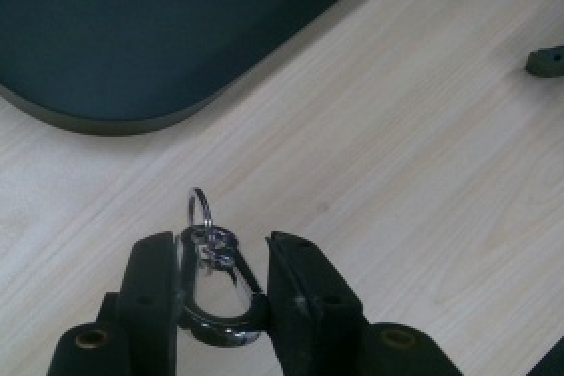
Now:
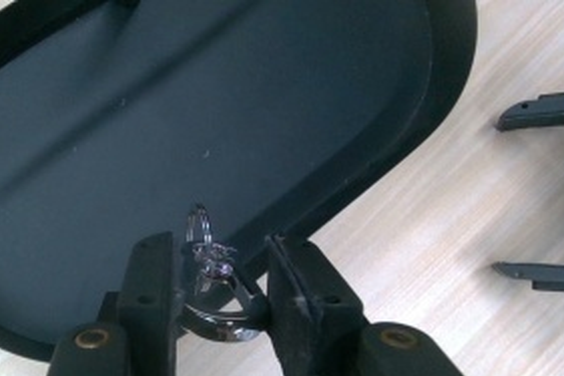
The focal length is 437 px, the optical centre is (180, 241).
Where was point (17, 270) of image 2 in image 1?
[36, 53]
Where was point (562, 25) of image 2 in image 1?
out of view
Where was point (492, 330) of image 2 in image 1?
[526, 138]
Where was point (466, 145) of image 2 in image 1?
out of view
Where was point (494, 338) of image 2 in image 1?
[529, 147]
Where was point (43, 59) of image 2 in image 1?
out of view
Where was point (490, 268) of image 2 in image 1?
[524, 73]
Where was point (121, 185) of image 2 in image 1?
out of view
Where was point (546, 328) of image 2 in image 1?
out of view
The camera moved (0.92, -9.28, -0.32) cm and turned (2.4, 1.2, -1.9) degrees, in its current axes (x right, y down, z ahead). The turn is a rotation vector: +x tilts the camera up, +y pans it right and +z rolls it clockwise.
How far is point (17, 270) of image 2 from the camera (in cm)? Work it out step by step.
Same point in image 1: (36, 53)
Lens distortion: small
Corrected for the turn = (36, 53) rotated by (-2.4, -1.2, 1.9) degrees = (34, 68)
Shift in y = 68 − 270 = -202 px
Pixels from centre = 68 − 241 = -173 px
Depth = (focal length × move down − pixels from centre × move ahead) ÷ shift = (437 × (-9.28) − (-173) × (-0.32)) ÷ (-202) = (-4055.36 − 55.36) ÷ (-202) = -4110.72 ÷ (-202) = 20.4 cm
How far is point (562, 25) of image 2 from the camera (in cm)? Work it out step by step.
Same point in image 1: out of view, so can't triangulate
Depth ≈ 26.3 cm
